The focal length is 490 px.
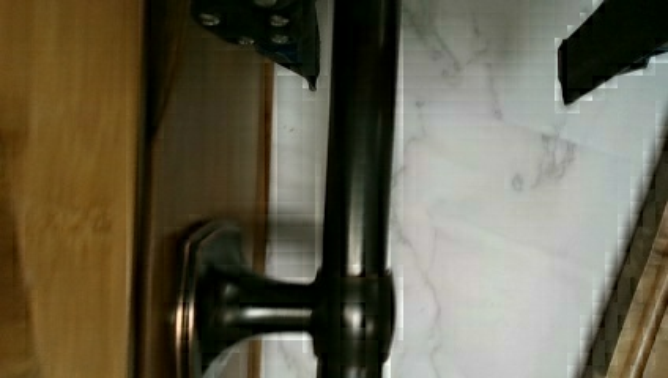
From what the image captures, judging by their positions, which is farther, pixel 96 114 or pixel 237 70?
pixel 237 70

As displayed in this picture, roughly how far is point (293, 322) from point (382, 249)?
3.6 cm

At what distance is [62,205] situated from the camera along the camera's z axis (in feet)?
0.36

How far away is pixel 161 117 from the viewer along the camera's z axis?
0.12 m

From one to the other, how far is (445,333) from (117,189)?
0.17 m

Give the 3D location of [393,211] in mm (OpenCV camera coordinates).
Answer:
(25, 13, 230)

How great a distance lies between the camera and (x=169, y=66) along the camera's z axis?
0.405 feet

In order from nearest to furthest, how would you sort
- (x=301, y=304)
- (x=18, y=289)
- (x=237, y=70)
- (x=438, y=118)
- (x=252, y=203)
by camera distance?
(x=18, y=289)
(x=301, y=304)
(x=237, y=70)
(x=252, y=203)
(x=438, y=118)

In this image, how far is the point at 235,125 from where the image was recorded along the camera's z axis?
18.0cm

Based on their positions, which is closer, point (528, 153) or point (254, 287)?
point (254, 287)

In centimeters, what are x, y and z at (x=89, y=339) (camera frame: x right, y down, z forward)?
(-5.7, 3.5, 11.1)

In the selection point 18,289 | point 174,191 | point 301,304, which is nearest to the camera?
point 18,289

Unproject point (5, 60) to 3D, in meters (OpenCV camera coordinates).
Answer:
(-0.078, -0.029, 0.112)

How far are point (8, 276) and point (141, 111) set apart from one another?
0.155 ft

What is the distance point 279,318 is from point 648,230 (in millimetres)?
163

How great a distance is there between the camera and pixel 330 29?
22.7 centimetres

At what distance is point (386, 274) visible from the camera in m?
0.15

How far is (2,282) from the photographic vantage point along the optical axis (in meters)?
0.11

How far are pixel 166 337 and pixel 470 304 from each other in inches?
5.69

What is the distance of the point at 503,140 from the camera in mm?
224

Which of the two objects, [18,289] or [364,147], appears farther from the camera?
[364,147]

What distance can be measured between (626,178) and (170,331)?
0.20 metres

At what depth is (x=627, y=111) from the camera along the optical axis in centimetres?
21.8
